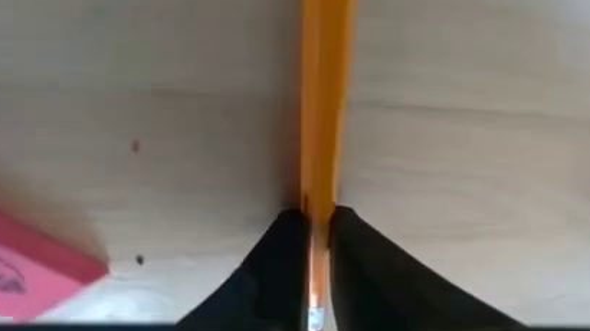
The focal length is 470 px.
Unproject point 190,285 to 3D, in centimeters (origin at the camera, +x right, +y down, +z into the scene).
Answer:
(-2.8, 3.2, 12.3)

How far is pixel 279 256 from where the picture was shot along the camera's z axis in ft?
0.27

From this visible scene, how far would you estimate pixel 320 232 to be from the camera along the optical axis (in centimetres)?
11.3

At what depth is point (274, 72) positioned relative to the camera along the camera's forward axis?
0.291 ft

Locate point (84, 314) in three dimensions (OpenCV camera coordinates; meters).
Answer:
(-0.056, 0.040, 0.121)

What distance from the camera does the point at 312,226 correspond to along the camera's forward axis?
0.11m

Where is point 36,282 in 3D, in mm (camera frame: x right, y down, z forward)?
(-59, 27, 102)

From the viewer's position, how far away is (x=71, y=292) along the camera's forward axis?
108mm

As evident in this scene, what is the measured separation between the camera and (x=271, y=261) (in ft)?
0.27

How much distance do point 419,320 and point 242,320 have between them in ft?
0.08

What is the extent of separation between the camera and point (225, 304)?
6.6cm

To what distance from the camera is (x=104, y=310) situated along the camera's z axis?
122 mm

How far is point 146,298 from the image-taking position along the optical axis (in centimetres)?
12.3

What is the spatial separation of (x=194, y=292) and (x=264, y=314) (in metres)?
0.07
